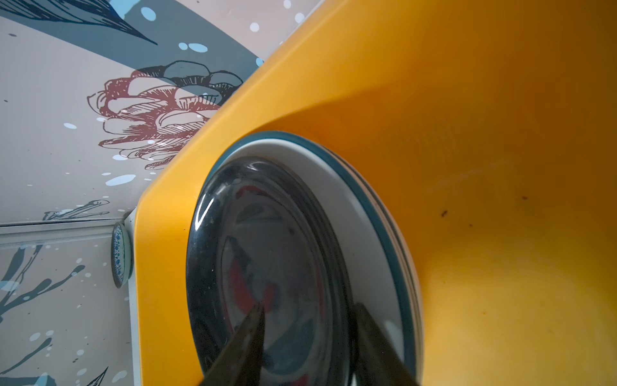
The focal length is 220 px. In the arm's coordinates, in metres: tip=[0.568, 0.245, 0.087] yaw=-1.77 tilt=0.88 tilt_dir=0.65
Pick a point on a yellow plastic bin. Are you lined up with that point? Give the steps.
Yellow plastic bin: at (511, 256)
Where the gripper would land, going straight down: (318, 306)
Gap right in the image ≈ 0.068 m
Gap up in the image ≈ 0.022 m
Image right, in the arm's axes = (cos(yaw), sin(yaw)) = (cos(-1.77), sin(-1.77)) = (-0.198, -0.980)
Image up, in the arm's axes = (-sin(yaw), cos(yaw)) = (0.980, -0.198)
Move = gap right * image right + gap up * image up = 0.068 * (-0.198, -0.980) + 0.022 * (0.980, -0.198) = (0.008, -0.071) m
Goal = tip + move = (0.568, 0.245) + (0.008, -0.071) = (0.576, 0.174) m
Length of the move = sqrt(0.008^2 + (-0.071)^2) = 0.071 m
Lined up (within 0.02 m)? 0.071 >= 0.02, so no
